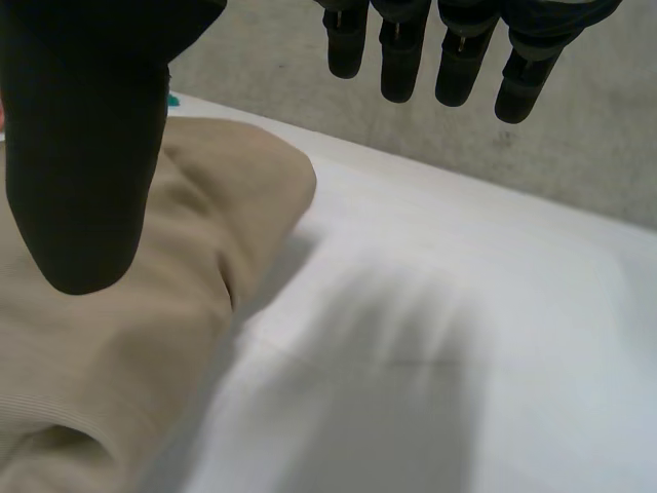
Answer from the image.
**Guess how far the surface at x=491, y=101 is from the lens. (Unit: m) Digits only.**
0.626

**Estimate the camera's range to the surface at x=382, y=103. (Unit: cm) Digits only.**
70.8

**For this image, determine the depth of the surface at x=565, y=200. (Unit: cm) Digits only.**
62.0

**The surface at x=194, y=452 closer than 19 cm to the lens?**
yes

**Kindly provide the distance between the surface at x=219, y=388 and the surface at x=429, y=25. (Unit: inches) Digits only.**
25.4

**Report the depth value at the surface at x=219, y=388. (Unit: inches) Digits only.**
7.1

